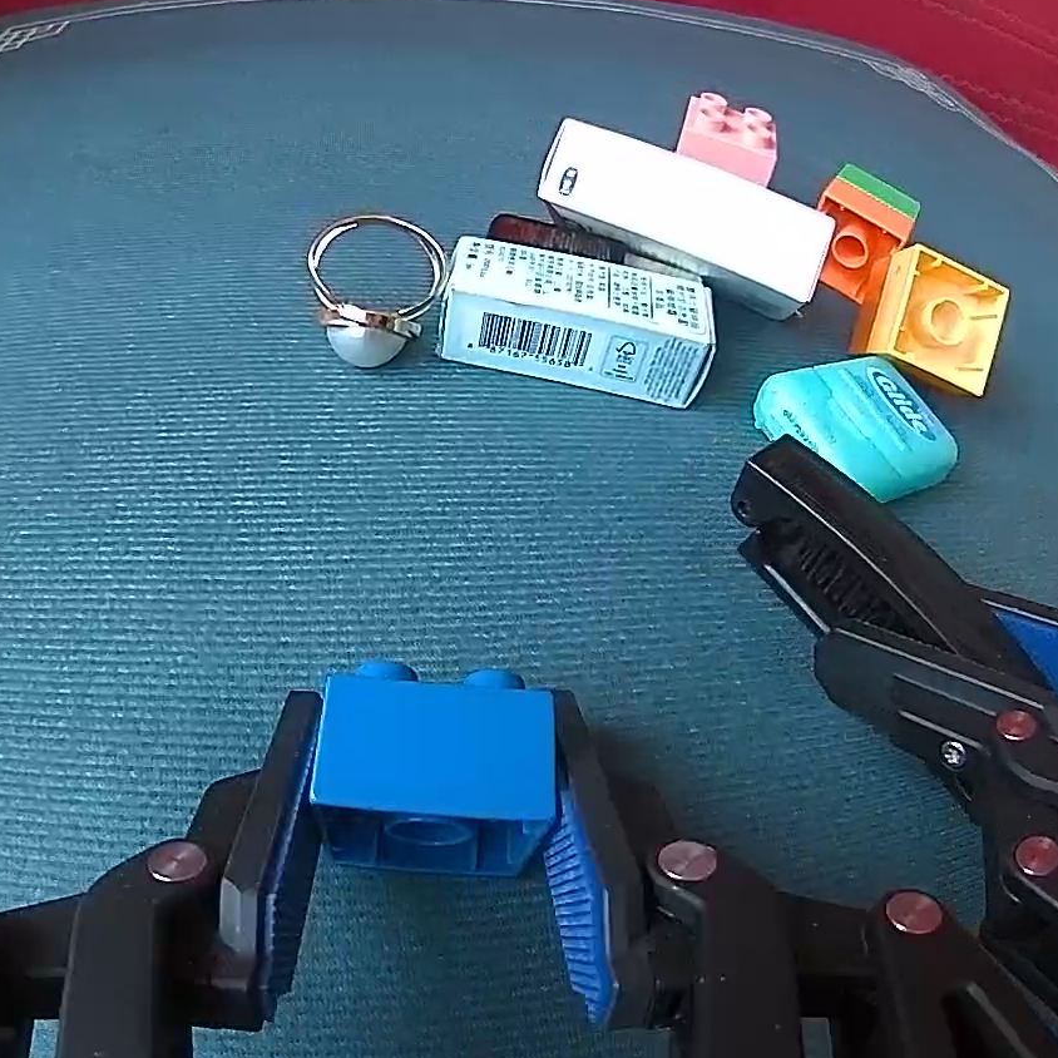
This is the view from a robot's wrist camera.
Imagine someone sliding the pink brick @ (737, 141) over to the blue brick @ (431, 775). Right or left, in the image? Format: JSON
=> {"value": "left"}
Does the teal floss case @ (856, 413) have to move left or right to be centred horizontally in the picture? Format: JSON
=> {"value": "left"}
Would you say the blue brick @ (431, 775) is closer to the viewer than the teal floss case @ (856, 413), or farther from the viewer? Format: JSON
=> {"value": "closer"}
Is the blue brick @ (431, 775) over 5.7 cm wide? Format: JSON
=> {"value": false}
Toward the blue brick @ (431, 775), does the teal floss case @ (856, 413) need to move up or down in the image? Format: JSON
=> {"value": "down"}
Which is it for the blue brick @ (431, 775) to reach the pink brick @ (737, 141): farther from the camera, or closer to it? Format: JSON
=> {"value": "farther"}
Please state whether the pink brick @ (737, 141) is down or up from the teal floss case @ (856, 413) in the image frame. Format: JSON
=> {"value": "up"}
